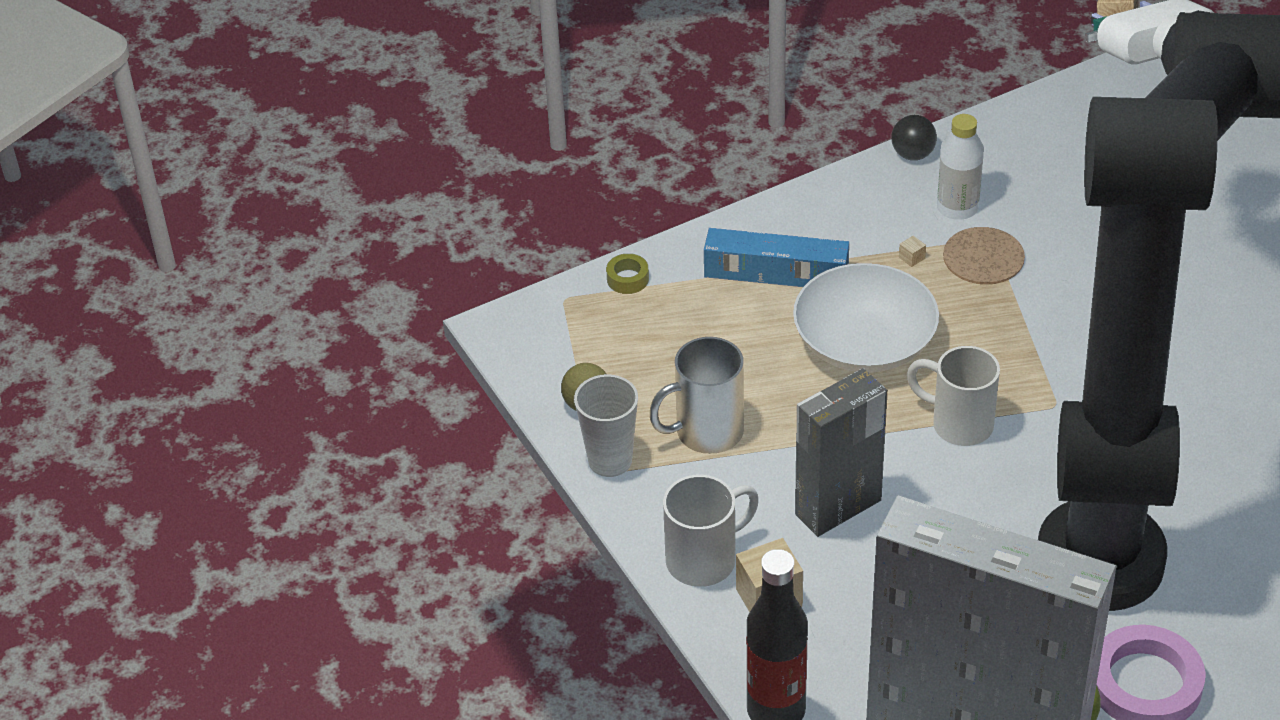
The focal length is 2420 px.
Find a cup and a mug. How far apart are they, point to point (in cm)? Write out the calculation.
Cup: pixel (607, 422), depth: about 259.7 cm
Mug: pixel (705, 396), depth: about 262.9 cm
Difference across the image: about 10.9 cm
Depth difference = 262.9 - 259.7 = 3.2 cm
Straight-line distance = sqrt(difference across the image^2 + depth difference^2) = sqrt(10.9^2 + 3.2^2) = 11.4 cm
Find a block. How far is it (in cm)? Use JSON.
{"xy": [912, 251], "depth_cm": 287.9}
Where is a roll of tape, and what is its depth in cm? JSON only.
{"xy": [1163, 649], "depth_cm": 246.8}
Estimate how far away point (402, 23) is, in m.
4.423
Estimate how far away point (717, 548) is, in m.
2.526
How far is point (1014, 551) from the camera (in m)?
2.181
